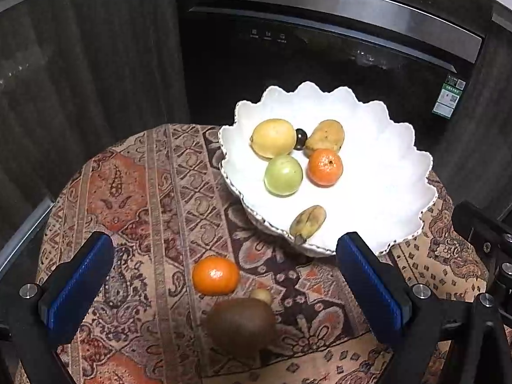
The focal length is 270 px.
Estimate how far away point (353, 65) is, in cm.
43.0
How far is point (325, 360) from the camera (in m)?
0.20
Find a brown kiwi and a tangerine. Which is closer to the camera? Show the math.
Brown kiwi: at (240, 326), depth ≈ 19.4 cm
Tangerine: at (215, 275), depth ≈ 23.6 cm
Comparison: 19.4 < 23.6
Answer: brown kiwi
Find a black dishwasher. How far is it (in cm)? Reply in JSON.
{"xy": [316, 60], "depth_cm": 45.9}
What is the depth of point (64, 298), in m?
0.07
